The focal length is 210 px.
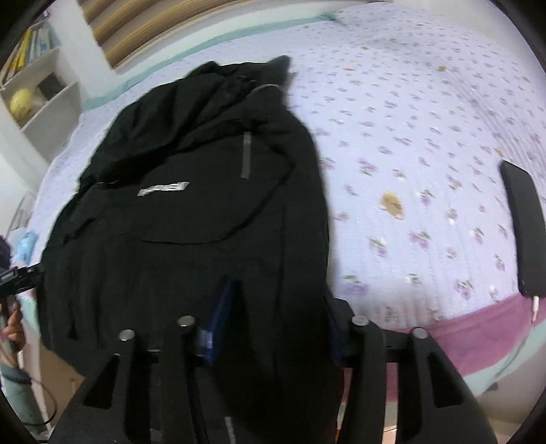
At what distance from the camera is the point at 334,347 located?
0.070 m

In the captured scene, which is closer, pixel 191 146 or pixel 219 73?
pixel 191 146

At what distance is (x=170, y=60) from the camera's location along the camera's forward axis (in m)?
0.715

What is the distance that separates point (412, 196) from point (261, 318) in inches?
5.98

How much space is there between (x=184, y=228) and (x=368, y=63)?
47.5cm

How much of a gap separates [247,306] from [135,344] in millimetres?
76

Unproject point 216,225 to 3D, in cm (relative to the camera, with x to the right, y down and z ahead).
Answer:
(-4.5, -0.2, 16.3)

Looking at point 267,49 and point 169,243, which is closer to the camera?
point 169,243

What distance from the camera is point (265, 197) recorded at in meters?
0.166

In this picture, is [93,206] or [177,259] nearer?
[177,259]

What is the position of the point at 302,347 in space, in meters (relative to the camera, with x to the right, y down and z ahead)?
(0.017, 0.068, 0.105)

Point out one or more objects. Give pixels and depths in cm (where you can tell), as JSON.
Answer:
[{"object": "bookshelf", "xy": [38, 88]}, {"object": "lilac flowered quilt", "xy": [410, 143], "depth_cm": 17.7}, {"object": "black phone", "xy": [522, 225]}]

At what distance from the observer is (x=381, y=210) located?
15.0cm

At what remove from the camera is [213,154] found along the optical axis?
21.8 centimetres

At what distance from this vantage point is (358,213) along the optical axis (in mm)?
153

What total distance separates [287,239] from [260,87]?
0.782ft

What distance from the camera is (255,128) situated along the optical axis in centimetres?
21.6

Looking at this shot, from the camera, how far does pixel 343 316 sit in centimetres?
8.4
